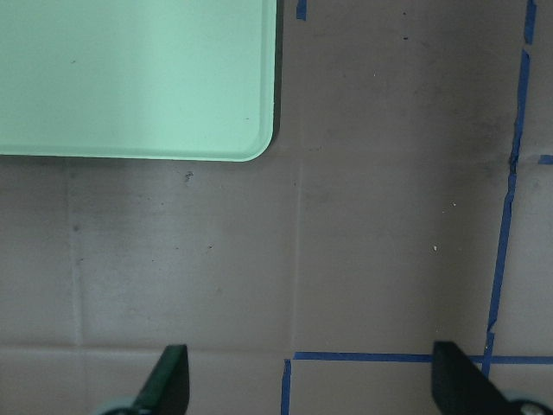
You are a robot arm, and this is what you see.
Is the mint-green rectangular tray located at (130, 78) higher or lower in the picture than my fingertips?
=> higher
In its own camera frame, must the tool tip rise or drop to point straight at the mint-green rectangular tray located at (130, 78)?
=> up
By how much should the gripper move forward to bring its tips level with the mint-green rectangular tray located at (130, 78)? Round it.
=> about 0.27 metres
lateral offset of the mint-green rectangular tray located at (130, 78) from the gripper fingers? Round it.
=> 0.17 metres to the left
